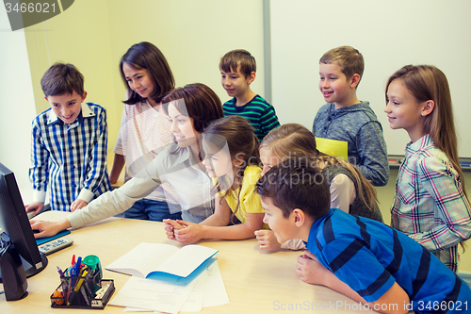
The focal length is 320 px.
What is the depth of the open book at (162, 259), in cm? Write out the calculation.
Endpoints: (105, 268), (217, 250)
Physical size ≈ 36.2 cm
Apparent size = √((217 - 105)² + (268 - 250)²) = 113 px
Distance from the camera = focal length · physical size / apparent size = 320 · 36.2 / 113 = 102.5 cm
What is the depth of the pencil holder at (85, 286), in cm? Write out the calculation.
Endpoints: (54, 290), (114, 291)
Physical size ≈ 15.7 cm
Apparent size = √((114 - 54)² + (291 - 290)²) = 60 px
Distance from the camera = focal length · physical size / apparent size = 320 · 15.7 / 60 = 83.7 cm
